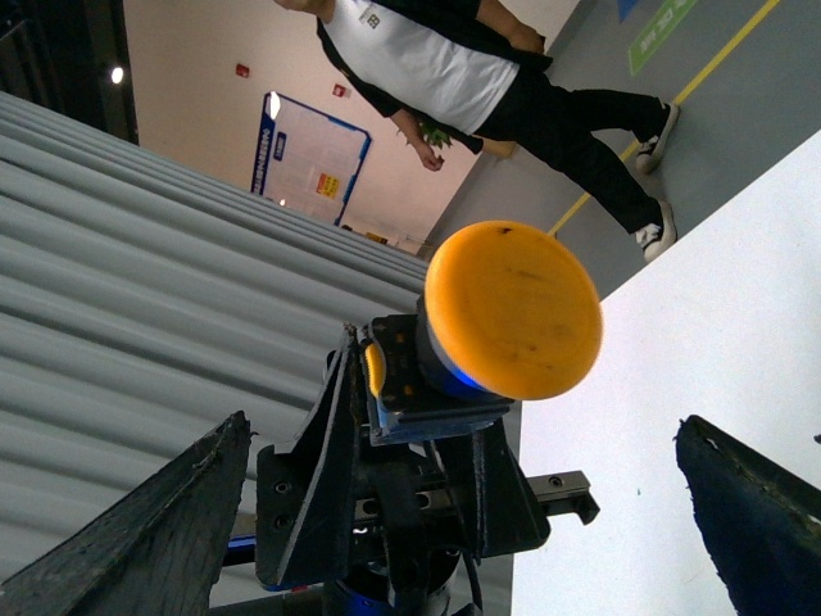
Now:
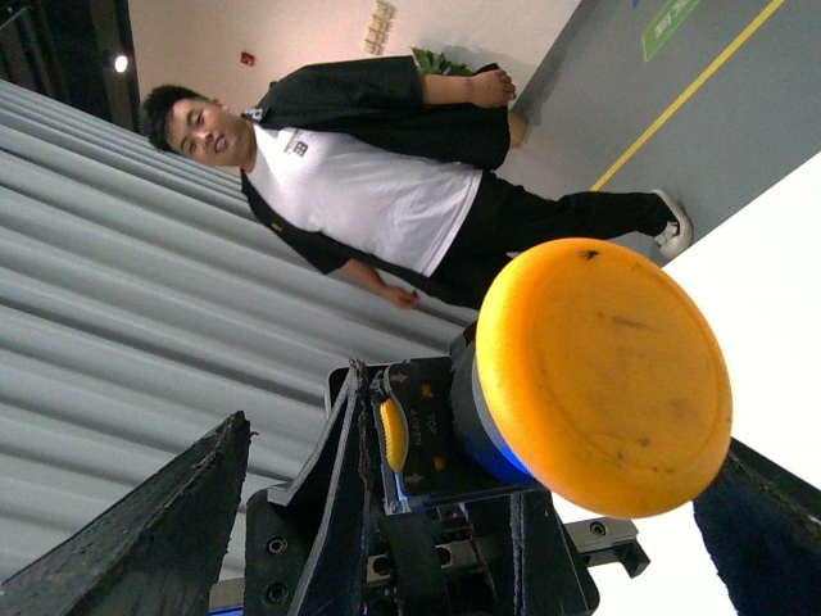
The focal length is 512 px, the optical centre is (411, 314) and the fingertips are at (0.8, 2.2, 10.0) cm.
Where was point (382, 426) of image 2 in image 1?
[367, 366]
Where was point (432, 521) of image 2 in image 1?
[414, 475]
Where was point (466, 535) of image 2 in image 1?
[442, 486]
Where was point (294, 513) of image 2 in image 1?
[297, 462]
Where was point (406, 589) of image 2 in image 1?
[389, 521]
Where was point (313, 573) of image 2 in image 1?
[313, 494]
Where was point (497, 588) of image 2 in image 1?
[466, 524]
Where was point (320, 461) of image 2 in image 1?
[319, 411]
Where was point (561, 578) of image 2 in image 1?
[516, 509]
